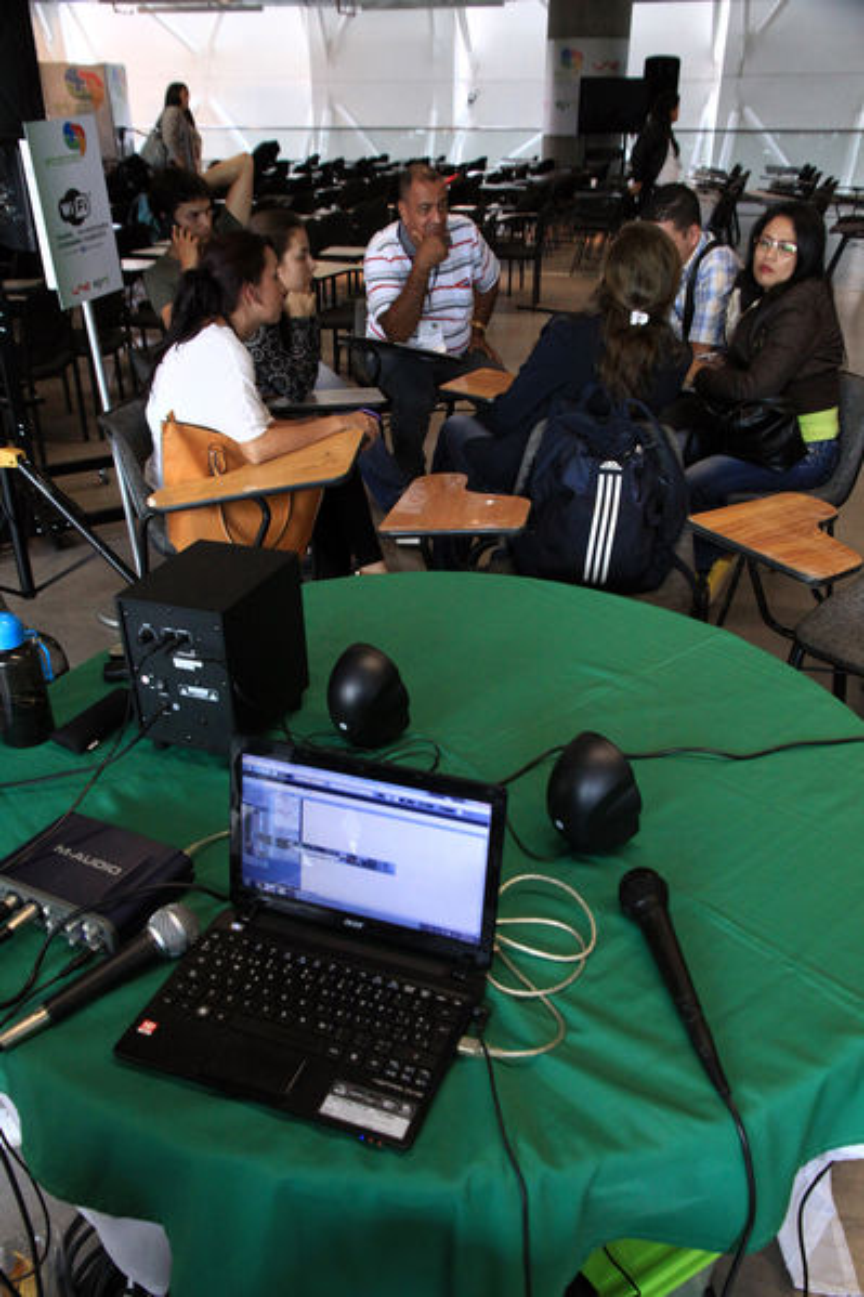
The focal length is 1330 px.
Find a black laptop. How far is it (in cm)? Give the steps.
Position in the image: (336, 940)
Endpoints: (263, 1101), (414, 771)
Span in pixels = √((414 − 263)² + (1101 − 771)²) = 363 px
Real span ≈ 34.7 cm
Depth = focal length × real span ÷ span in pixels = 1330 × 34.7 ÷ 363 = 127.1 cm
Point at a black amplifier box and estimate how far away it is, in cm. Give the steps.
Position in the image: (215, 644)
Endpoints: (178, 741), (250, 548)
Span in pixels = √((250 − 178)² + (741 − 548)²) = 206 px
Real span ≈ 24.0 cm
Depth = focal length × real span ÷ span in pixels = 1330 × 24.0 ÷ 206 = 155.0 cm
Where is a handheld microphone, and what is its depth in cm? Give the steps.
Position in the image: (670, 962)
Endpoints: (633, 869), (726, 1098)
Span in pixels = √((726 − 633)² + (1098 − 869)²) = 247 px
Real span ≈ 24.8 cm
Depth = focal length × real span ÷ span in pixels = 1330 × 24.8 ÷ 247 = 133.5 cm
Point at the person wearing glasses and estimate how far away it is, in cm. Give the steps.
Position in the image: (767, 367)
Endpoints: (711, 600), (810, 206)
Span in pixels = √((810 − 711)² + (600 − 206)²) = 406 px
Real span ≈ 98.3 cm
Depth = focal length × real span ÷ span in pixels = 1330 × 98.3 ÷ 406 = 322.0 cm
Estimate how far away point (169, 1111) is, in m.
1.171
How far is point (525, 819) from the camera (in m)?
1.515
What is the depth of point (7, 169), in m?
3.665
